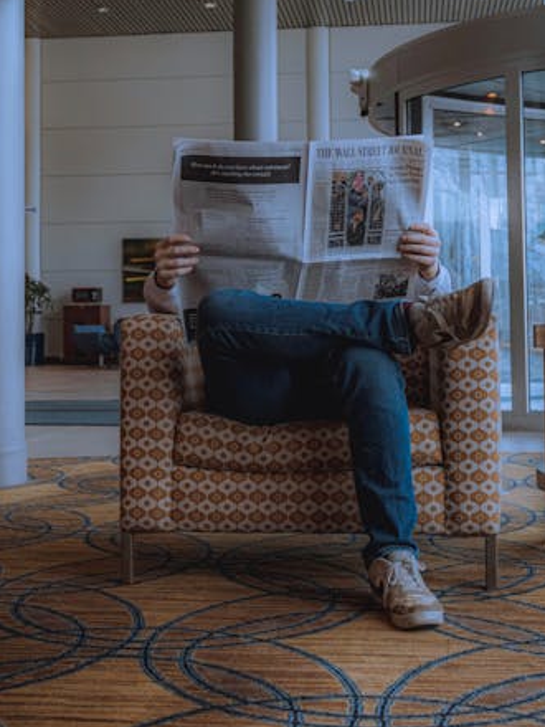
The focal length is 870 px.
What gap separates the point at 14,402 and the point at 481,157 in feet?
9.13

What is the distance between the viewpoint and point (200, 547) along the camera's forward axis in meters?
1.81

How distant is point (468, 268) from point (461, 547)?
2.96 metres

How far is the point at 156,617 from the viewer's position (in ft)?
4.30

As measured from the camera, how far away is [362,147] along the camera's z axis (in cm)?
159

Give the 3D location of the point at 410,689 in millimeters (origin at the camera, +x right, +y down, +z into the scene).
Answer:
(160, 378, 1008)

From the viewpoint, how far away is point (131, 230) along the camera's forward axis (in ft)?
33.0

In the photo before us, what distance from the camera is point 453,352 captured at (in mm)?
1477

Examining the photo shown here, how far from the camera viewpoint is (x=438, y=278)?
61.3 inches

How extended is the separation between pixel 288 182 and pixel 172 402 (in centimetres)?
45

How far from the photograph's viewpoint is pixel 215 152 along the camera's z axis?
5.30 ft

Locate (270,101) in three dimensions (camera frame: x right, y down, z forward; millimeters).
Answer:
(-14, -1565, 5201)

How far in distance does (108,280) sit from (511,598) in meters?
9.19

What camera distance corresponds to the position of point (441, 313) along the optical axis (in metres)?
1.35

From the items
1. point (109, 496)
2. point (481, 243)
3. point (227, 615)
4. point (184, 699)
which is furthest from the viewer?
point (481, 243)

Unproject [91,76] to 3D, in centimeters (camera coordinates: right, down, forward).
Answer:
(-205, -325, 995)

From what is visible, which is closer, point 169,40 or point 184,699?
point 184,699

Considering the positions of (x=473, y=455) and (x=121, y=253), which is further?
(x=121, y=253)

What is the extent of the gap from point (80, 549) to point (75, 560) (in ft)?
0.33

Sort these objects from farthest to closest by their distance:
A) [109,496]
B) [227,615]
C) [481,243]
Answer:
[481,243] > [109,496] > [227,615]

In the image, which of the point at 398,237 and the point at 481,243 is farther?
the point at 481,243

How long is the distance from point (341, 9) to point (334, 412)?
835 cm

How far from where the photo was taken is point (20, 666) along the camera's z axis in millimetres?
1095
